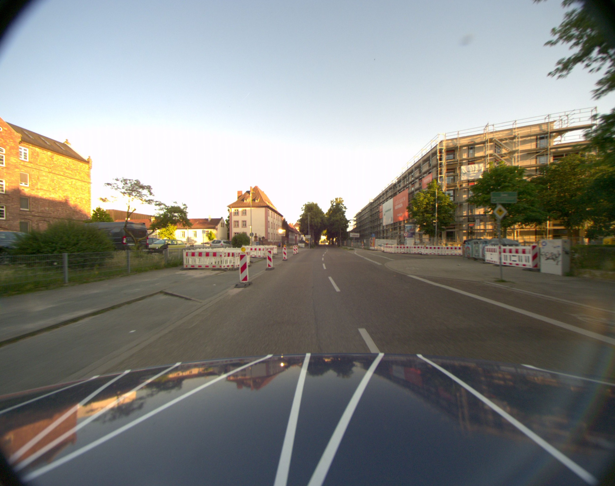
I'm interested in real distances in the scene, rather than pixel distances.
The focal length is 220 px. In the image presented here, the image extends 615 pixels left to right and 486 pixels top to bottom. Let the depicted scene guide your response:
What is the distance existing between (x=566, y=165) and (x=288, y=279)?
3168cm

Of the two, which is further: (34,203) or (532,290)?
(34,203)

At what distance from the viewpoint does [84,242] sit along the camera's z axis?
9.06 meters

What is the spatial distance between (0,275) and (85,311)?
16.8 feet

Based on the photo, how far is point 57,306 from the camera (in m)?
5.73

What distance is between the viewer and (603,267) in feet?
26.8

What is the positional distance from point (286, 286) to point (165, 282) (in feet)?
17.1

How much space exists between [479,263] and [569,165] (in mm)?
20094

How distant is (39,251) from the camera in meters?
8.30

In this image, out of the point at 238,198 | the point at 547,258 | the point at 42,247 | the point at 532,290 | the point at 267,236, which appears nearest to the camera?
the point at 532,290

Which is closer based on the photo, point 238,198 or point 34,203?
point 34,203

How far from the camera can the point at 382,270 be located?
12.0 m

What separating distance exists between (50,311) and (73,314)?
32.7 inches

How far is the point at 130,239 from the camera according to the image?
42.0 ft

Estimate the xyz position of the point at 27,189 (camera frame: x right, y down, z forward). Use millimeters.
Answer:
(-44065, -8735, 33831)

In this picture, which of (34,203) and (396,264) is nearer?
(396,264)

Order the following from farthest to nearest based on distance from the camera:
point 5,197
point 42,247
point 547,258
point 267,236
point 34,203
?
point 267,236 > point 34,203 > point 5,197 > point 547,258 > point 42,247

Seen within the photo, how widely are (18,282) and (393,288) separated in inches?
464

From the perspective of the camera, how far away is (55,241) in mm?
8541

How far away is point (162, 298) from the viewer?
6.70 metres

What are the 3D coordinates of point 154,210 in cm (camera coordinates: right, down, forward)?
(-1049, -236, 1469)

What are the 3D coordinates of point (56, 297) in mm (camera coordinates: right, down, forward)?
(-7663, 1597, 6568)

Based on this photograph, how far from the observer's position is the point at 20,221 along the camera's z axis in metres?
32.7
